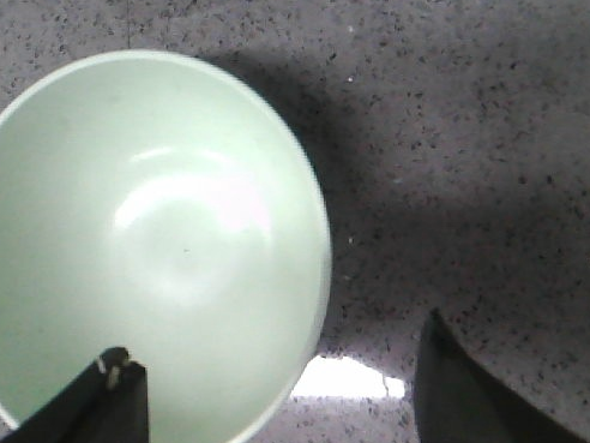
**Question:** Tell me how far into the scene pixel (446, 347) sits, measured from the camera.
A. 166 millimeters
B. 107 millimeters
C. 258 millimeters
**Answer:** B.

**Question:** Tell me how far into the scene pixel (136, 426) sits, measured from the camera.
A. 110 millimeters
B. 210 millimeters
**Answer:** A.

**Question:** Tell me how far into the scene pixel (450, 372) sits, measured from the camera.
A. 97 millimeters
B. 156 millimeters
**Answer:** A.

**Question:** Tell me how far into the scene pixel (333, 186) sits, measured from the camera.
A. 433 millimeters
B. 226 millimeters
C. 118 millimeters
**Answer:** B.

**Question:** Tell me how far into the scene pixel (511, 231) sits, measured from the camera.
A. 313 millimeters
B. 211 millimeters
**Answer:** B.

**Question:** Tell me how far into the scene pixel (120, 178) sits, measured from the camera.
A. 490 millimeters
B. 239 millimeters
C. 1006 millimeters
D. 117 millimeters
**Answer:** B.

